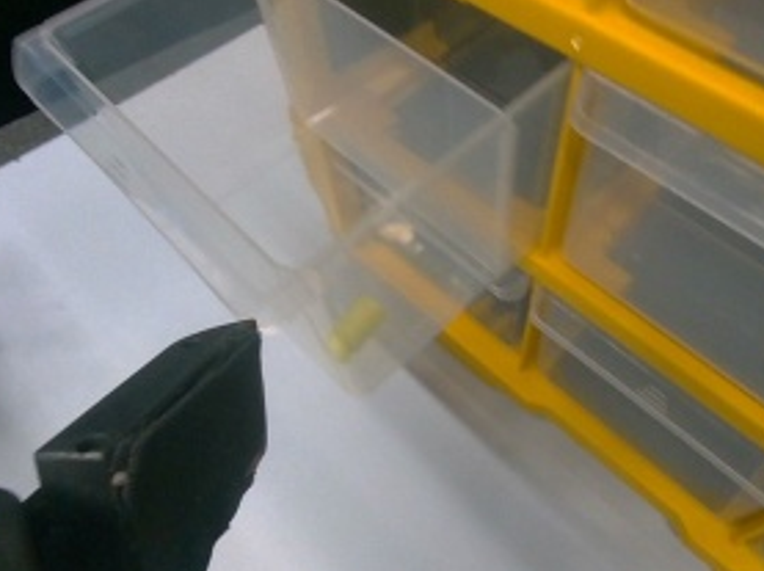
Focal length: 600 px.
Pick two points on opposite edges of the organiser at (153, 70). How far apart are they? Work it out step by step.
True size ≈ 14.1 cm
Edge pixels: (40, 106), (520, 242)
Apparent size = √((520 - 40)² + (242 - 106)²) = 499 px
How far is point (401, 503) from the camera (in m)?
0.293
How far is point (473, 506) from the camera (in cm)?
29.2
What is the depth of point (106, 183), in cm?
39.8
